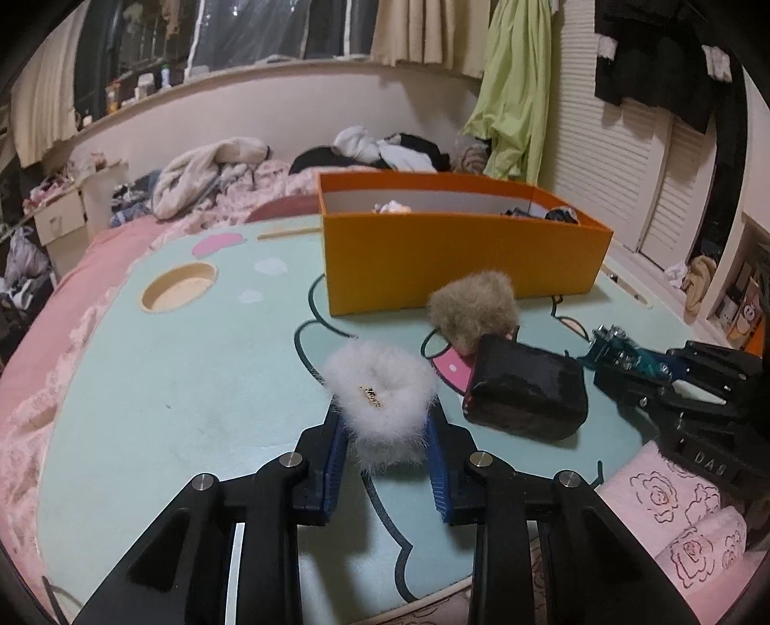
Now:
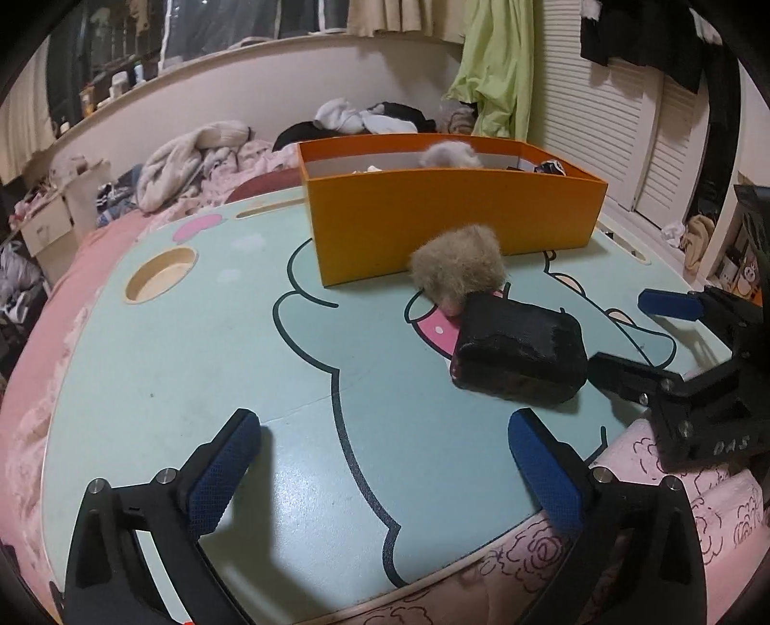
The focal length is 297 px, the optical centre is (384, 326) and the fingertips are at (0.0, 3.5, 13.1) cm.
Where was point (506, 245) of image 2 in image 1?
[518, 290]
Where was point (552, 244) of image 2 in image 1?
[560, 289]
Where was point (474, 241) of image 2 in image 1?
[493, 287]
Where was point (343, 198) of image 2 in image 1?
[363, 235]
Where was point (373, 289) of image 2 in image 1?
[387, 322]
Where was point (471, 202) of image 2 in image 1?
[488, 249]
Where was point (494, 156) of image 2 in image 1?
[507, 200]
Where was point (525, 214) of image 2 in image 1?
[536, 262]
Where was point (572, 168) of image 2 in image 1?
[581, 215]
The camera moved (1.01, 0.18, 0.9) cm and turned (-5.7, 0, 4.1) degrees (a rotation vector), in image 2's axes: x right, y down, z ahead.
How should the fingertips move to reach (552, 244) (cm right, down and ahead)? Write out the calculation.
In image 1: (560, 289)
Lens distortion: too large to triangulate
Estimated depth ≈ 20.5 cm
Right of the camera ≈ 13.5 cm
Down from the camera ≈ -6.6 cm
From the fingertips = (right, down, depth) - fingertips = (13.5, -6.6, 20.5) - (0.0, 3.5, 13.1) = (13.5, -10.1, 7.4) cm
If I closed now, would that point be between the fingertips? no
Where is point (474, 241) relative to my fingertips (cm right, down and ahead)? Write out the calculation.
In image 1: (493, 287)
Lens distortion: small
Without the rotation = (493, 287) rotated by (5.7, 0, -4.1) degrees = (491, 249)
Parallax in x = 491 - 474 = 17 px
Pixels from centre = 491 - 384 = 107 px
Depth = (focal length × move right - pixels from centre × move ahead) / parallax = (297 × 1.01 - 107 × 0.9) / 17 = (299.97 - 96.3) / 17 = 203.67 / 17 = 12.0 cm
Right of the camera ≈ 3.9 cm
Down from the camera ≈ -3.7 cm
From the fingertips = (right, down, depth) - fingertips = (3.9, -3.7, 12.0) - (0.0, 3.5, 13.1) = (3.9, -7.2, -1.1) cm
If I closed now, would that point be between the fingertips? no
